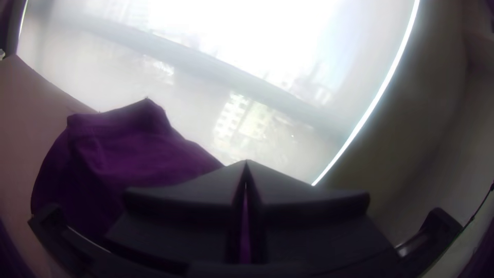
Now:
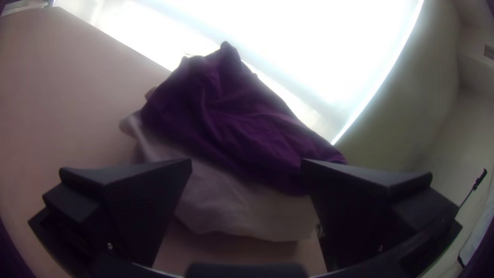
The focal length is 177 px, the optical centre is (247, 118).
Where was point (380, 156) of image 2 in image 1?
[392, 172]
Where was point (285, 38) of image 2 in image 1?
[253, 40]
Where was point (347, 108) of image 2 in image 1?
[350, 118]
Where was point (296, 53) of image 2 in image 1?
[271, 59]
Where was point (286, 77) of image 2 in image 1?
[262, 93]
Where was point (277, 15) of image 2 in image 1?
[237, 10]
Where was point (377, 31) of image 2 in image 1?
[379, 13]
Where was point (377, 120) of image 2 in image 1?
[388, 128]
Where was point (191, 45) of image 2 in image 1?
[137, 71]
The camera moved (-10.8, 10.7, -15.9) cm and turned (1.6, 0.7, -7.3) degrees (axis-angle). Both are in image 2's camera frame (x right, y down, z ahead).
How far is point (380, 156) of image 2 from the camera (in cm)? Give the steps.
Match in image 1: (392, 172)
Lens distortion: too large to triangulate
Estimated depth ≈ 62.9 cm
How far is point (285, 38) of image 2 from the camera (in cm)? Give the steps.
Match in image 1: (253, 40)
Lens distortion: too large to triangulate
Estimated depth ≈ 60.7 cm
